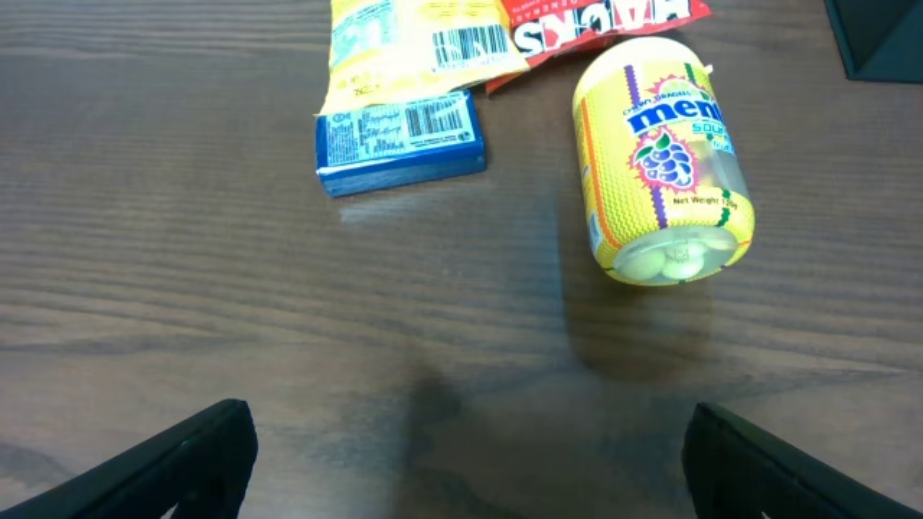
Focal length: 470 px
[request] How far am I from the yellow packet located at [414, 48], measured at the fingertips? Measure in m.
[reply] About 0.199m
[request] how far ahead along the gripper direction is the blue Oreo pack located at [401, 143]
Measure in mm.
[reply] About 145mm
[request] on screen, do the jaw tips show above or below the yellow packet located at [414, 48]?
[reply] Below
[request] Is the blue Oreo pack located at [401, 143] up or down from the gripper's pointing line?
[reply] Up
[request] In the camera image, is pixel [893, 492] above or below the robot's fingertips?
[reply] Below
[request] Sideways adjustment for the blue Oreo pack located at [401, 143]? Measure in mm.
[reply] 29mm to the left
